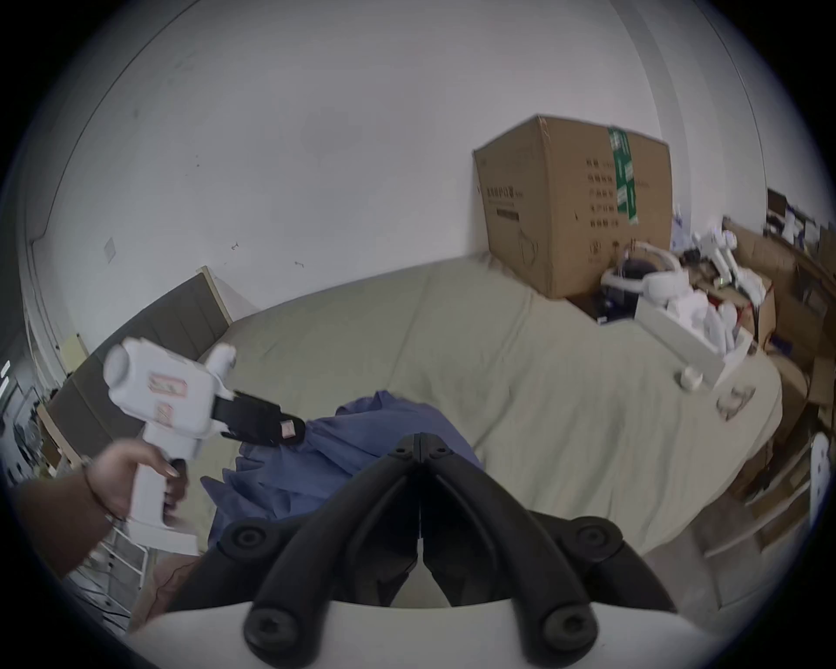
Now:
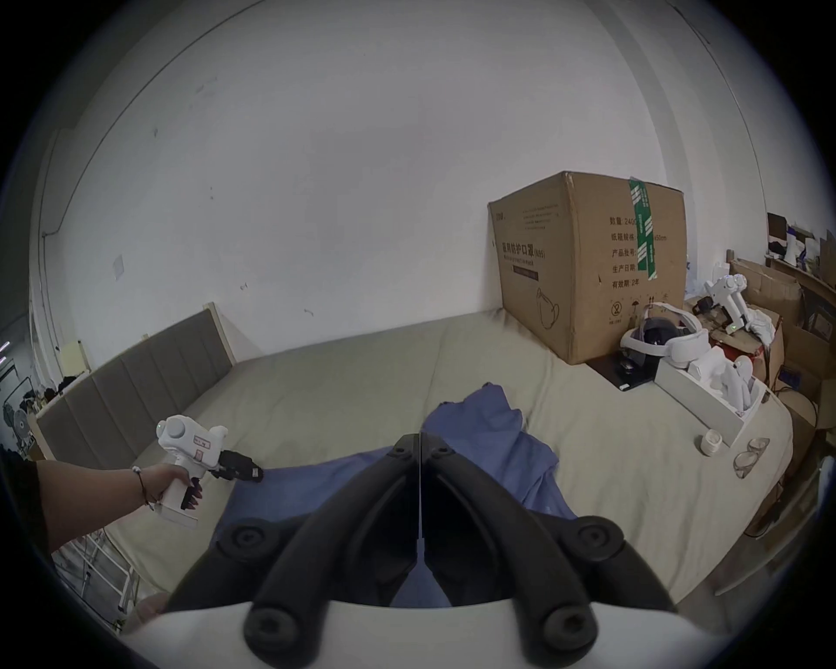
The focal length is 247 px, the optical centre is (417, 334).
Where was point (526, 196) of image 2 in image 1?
[505, 141]
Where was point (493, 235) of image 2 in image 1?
[478, 182]
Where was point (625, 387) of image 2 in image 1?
[602, 320]
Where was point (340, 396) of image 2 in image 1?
[330, 335]
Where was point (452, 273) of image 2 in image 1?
[438, 219]
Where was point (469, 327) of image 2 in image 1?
[455, 270]
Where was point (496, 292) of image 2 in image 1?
[482, 236]
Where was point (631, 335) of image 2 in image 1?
[611, 273]
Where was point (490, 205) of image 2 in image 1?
[474, 153]
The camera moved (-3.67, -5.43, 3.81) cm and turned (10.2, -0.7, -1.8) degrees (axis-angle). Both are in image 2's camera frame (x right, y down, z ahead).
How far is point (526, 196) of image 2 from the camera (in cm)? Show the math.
Match in image 1: (505, 141)
Lens distortion: too large to triangulate
Estimated depth ≈ 64.5 cm
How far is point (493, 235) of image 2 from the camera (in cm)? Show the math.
Match in image 1: (478, 182)
Lens distortion: too large to triangulate
Estimated depth ≈ 104.0 cm
